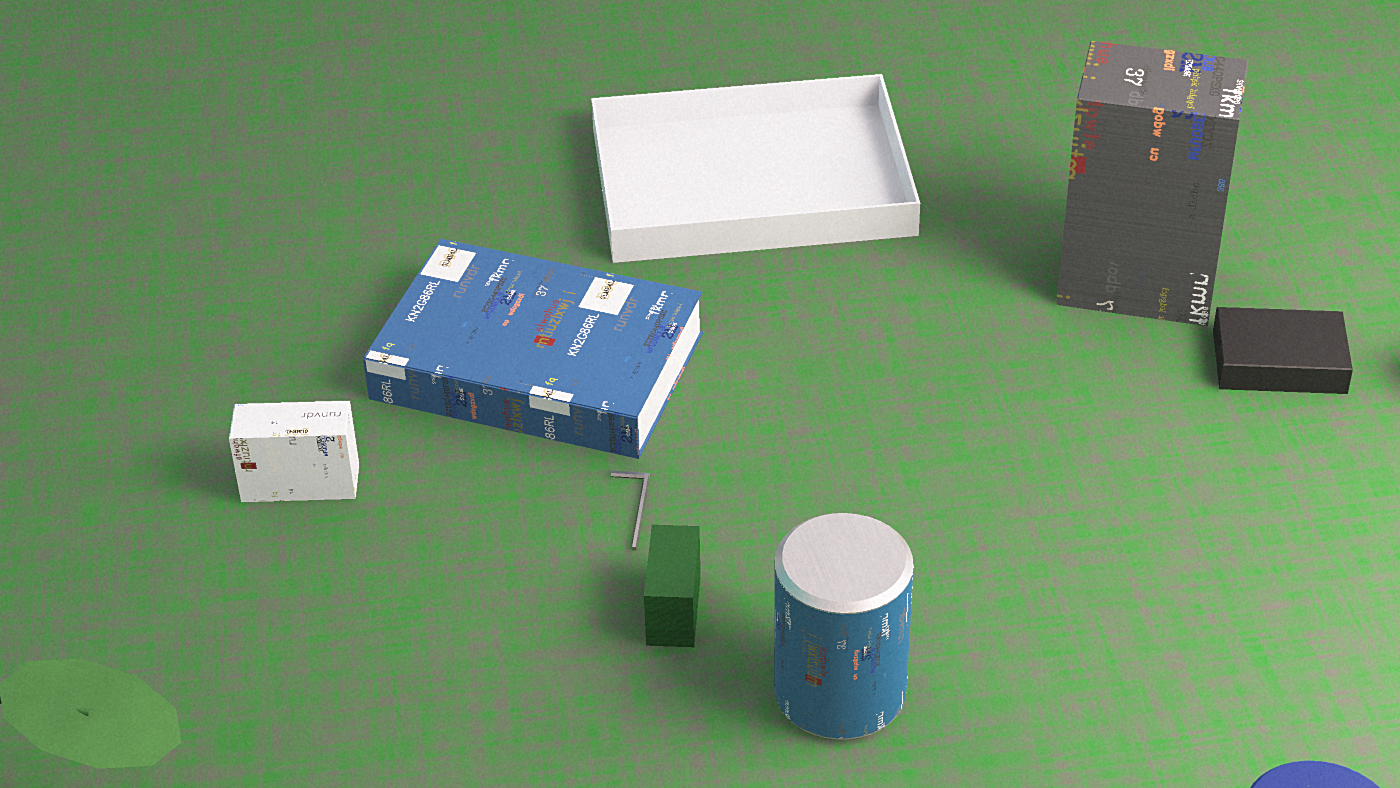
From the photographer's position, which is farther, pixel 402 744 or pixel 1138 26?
pixel 1138 26

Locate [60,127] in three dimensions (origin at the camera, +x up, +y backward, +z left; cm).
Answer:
(19.3, -184.7, 46.2)

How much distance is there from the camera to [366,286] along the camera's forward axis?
5.603 feet

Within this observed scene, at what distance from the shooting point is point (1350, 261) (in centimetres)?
170.9

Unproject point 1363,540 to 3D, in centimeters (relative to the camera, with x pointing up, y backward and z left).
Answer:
(-8.7, -151.7, -39.4)

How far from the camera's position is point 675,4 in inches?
76.81

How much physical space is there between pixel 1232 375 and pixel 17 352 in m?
0.782

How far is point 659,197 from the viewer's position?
5.804 ft

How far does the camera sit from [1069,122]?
1.830 meters

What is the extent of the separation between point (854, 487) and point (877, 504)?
0.066ft

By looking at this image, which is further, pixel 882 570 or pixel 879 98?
pixel 879 98

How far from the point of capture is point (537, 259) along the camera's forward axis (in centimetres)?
167.0

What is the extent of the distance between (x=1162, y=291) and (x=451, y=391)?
18.20 inches

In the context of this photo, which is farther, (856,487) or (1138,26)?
(1138,26)

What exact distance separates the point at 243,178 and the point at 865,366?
47.5cm

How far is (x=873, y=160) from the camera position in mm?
1796

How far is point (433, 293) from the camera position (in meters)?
1.647
